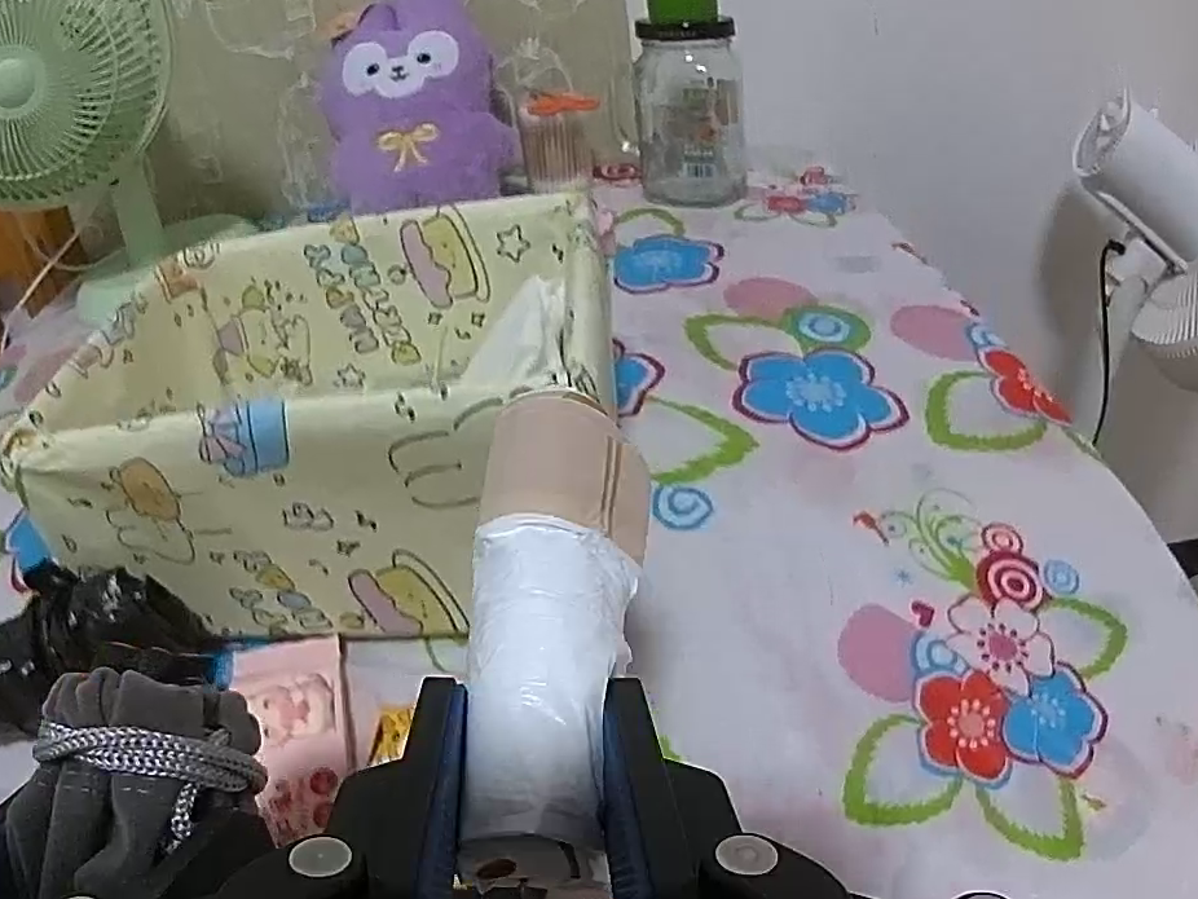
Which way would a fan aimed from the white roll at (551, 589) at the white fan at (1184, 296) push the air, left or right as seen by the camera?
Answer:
Right.
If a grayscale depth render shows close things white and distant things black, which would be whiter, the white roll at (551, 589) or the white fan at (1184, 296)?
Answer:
The white roll.
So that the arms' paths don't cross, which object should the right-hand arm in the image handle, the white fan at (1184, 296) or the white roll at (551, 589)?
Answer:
The white fan.
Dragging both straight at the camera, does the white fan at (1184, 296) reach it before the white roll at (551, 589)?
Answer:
No.
